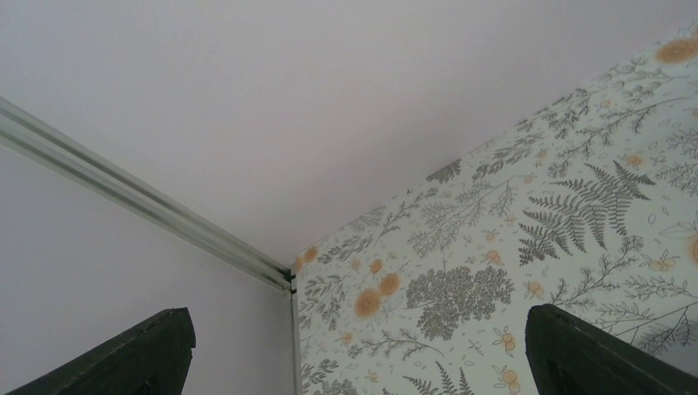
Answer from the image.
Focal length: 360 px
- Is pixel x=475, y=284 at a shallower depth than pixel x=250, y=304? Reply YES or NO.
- YES.
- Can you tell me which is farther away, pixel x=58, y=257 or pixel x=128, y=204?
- Pixel x=128, y=204.
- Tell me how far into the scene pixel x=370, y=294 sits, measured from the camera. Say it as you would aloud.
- Forty-nine centimetres.
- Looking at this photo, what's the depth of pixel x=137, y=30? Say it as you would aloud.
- Thirty-five centimetres.
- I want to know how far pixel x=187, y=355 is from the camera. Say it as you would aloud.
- Nine centimetres.
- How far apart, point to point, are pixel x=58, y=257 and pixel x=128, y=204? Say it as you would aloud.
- Eleven centimetres.
